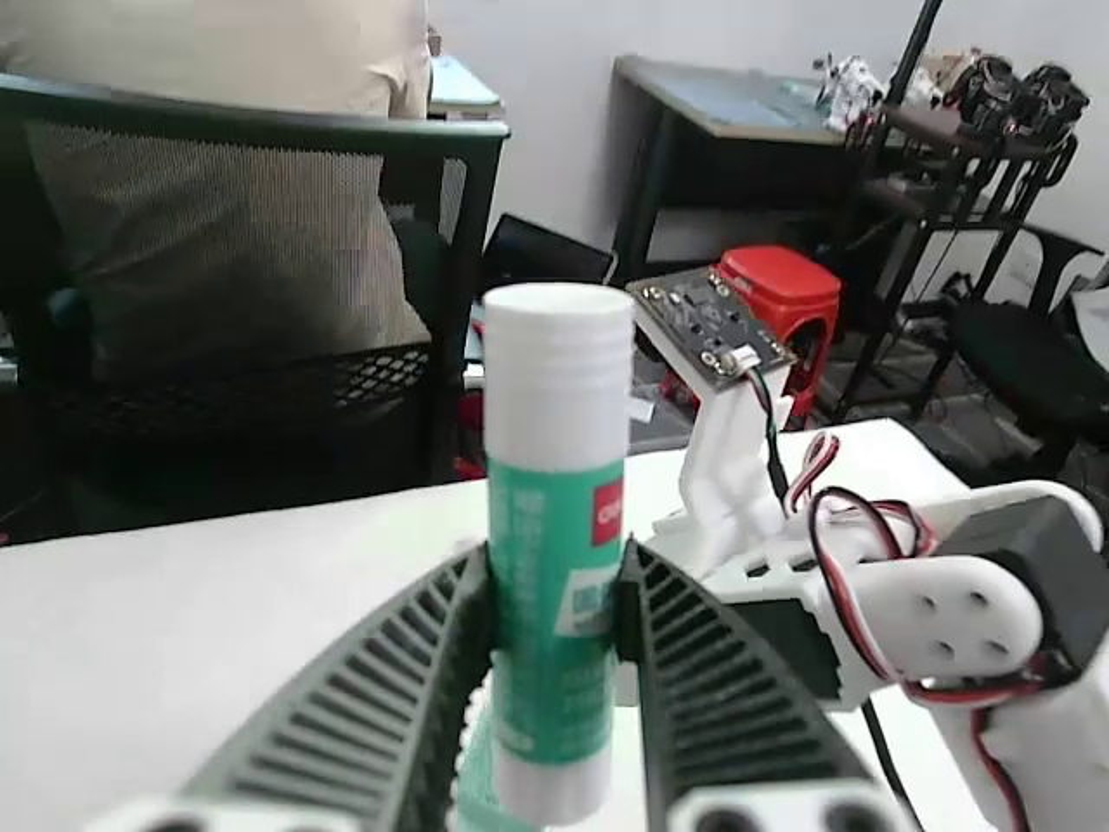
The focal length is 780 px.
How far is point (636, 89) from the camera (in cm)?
233.4
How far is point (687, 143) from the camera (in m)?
2.288
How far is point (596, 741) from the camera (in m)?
0.128
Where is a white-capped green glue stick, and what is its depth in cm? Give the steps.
Location: (555, 522)
Edges: (490, 555), (621, 561)
Apparent size = sqrt((621 - 490)^2 + (561 - 555)^2) = 131 px
Actual size ≈ 2.1 cm
Depth = focal length * actual size / apparent size = 780 * 2.1 / 131 = 12.5 cm
